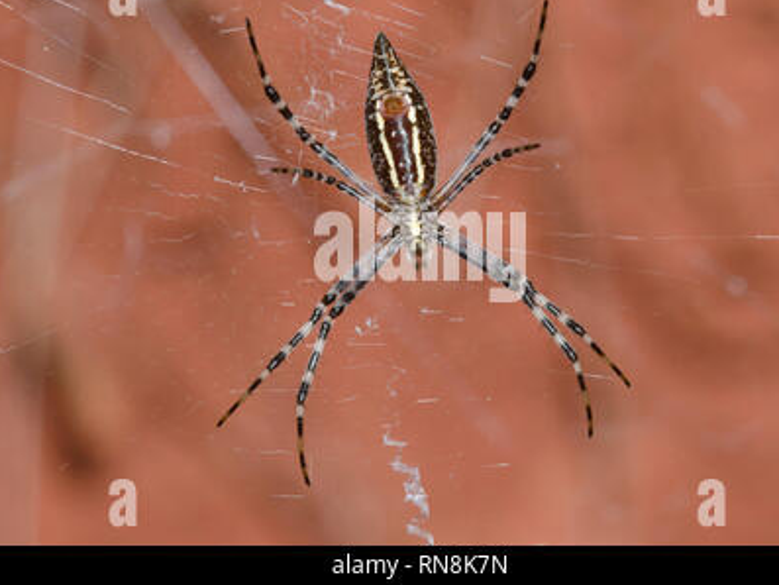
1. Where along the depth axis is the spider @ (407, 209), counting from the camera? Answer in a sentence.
The spider @ (407, 209) is at a depth of 115 mm.
